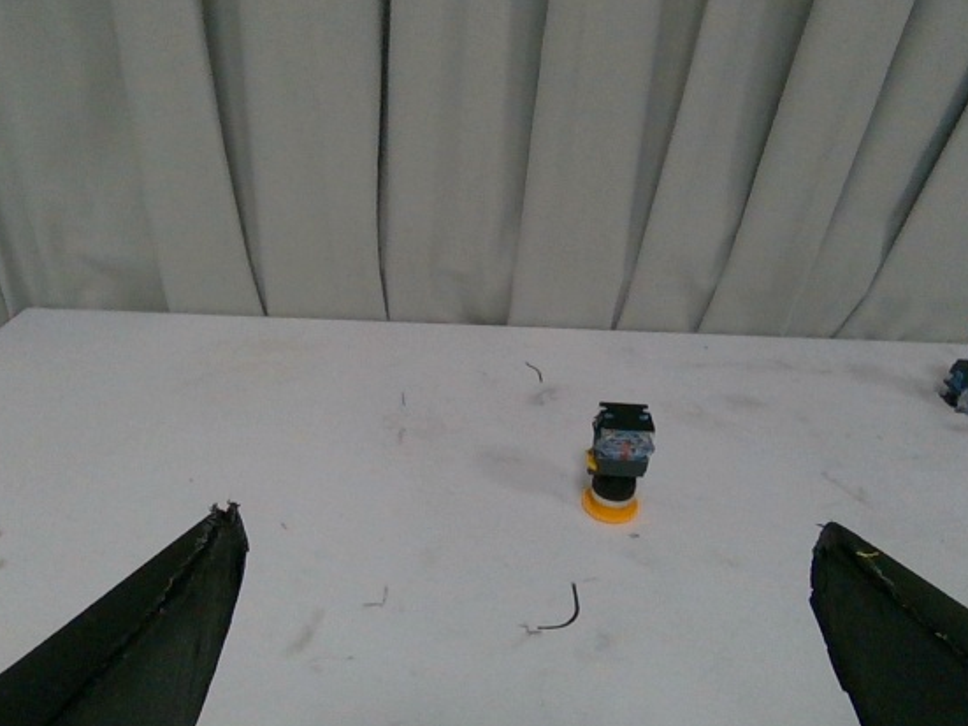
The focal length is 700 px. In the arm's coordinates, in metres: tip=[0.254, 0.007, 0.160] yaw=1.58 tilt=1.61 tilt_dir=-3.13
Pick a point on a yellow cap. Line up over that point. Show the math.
Yellow cap: pixel (624, 512)
Where the gripper would land: below the image
Offset right in the image ≈ 0.115 m
Offset up in the image ≈ 0.290 m
Image right, in the arm's axes = (cos(yaw), sin(yaw)) = (cos(1.58), sin(1.58)) = (-0.009, 1.000)
Image up, in the arm's axes = (-sin(yaw), cos(yaw)) = (-1.000, -0.009)
Move = offset right * image right + offset up * image up = 0.115 * (-0.009, 1.000) + 0.290 * (-1.000, -0.009) = (-0.291, 0.112) m
Goal = tip + move = (0.254, 0.007) + (-0.291, 0.112) = (-0.037, 0.119) m
Distance to move = sqrt((-0.291)^2 + 0.112^2) = 0.312 m
Lined up to begin with (within 0.02 m)? 0.312 >= 0.02, so no
